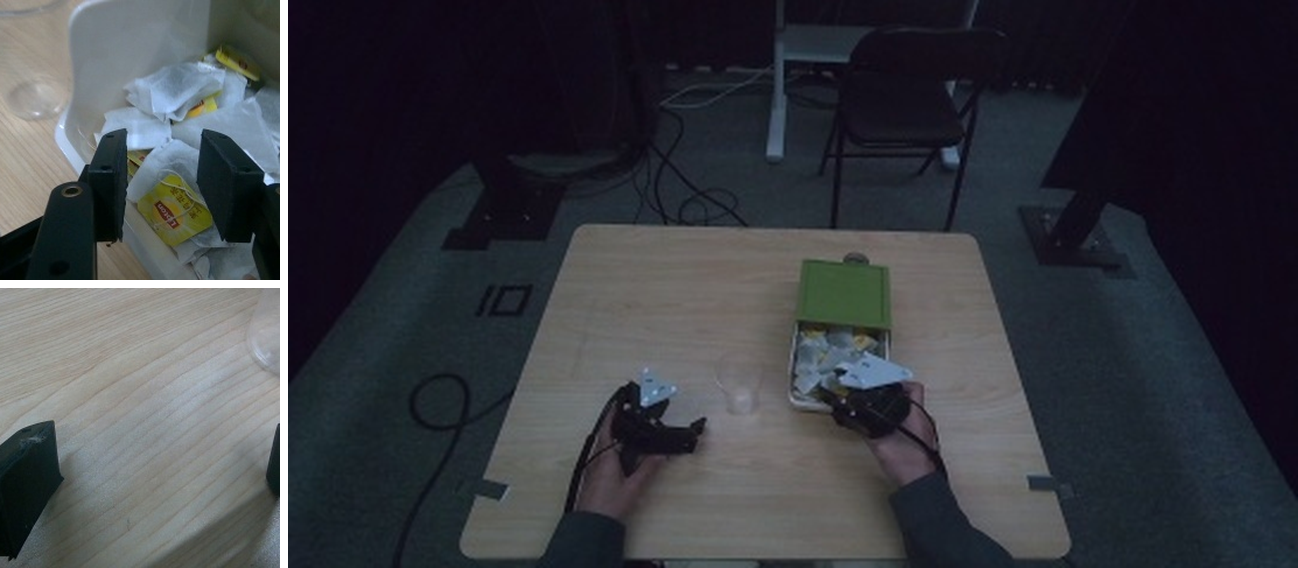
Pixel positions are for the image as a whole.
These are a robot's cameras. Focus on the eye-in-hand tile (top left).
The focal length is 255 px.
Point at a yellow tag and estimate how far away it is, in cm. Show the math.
Pixel: (174, 212)
Edge pixels: (154, 186), (192, 236)
Apparent size = √((192 - 154)² + (236 - 186)²) = 63 px
Physical size ≈ 3.3 cm
Distance = focal length · physical size / apparent size = 255 · 3.3 / 63 = 13.4 cm
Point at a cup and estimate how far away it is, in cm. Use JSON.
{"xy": [32, 97], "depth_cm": 17.6}
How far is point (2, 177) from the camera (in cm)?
17.0
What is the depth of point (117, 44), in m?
0.123
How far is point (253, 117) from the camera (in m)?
0.137
